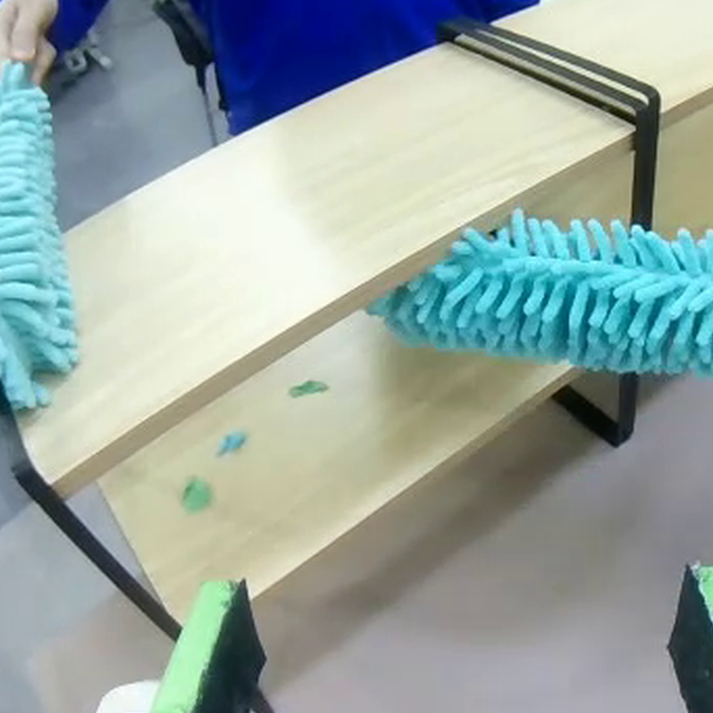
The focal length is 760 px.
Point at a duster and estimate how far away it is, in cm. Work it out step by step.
Position in the image: (638, 299)
Opposite edges: (638, 371), (653, 235)
Span in pixels = sqrt((653 - 638)^2 + (371 - 235)^2) = 137 px
Real span ≈ 7.7 cm
Distance = focal length * real span / span in pixels = 760 * 7.7 / 137 = 42.7 cm
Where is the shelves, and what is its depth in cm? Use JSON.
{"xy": [428, 165], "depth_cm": 44.1}
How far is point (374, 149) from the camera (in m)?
0.459
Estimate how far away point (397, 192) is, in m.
0.426
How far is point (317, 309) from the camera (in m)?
0.372
